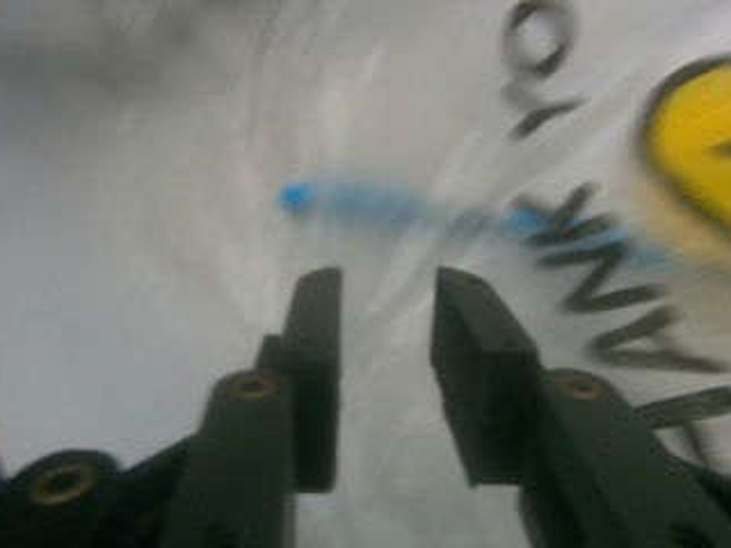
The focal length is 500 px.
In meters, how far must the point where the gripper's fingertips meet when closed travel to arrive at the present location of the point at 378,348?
0.053

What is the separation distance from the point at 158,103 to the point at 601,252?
0.607 feet

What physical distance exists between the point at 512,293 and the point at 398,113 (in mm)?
85

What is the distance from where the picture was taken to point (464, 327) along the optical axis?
0.086 meters

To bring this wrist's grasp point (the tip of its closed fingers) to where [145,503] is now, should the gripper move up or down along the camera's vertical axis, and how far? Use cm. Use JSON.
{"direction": "down", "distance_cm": 1.9}

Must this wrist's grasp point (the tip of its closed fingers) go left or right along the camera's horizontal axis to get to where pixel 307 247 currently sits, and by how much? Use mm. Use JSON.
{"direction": "left", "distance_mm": 25}

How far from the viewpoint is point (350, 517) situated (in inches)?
5.65

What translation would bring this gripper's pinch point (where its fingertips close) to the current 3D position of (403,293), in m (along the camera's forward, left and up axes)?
(0.056, -0.009, 0.000)

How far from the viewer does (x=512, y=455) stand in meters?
0.079

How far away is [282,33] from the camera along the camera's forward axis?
0.724ft

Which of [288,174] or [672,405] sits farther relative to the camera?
[288,174]

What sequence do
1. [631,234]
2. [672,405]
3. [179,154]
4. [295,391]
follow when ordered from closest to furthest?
[295,391] → [672,405] → [631,234] → [179,154]

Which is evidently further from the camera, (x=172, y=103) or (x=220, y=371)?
(x=172, y=103)

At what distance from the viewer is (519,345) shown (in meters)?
0.078

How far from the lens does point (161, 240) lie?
0.183 metres

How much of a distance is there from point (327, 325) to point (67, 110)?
0.198 meters

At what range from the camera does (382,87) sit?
0.671 feet

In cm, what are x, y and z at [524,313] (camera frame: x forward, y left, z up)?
(16.5, -5.2, -1.3)

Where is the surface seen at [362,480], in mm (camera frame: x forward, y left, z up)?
(147, 1, -61)

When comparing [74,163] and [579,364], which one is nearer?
[579,364]

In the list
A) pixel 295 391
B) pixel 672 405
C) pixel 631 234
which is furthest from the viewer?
pixel 631 234

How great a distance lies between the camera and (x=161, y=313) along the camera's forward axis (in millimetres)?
172

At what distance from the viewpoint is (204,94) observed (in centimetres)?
20.9

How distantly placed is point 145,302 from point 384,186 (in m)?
0.097

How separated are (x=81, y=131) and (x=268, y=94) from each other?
82mm

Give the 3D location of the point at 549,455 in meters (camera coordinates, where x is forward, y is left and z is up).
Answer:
(0.069, -0.025, -0.025)
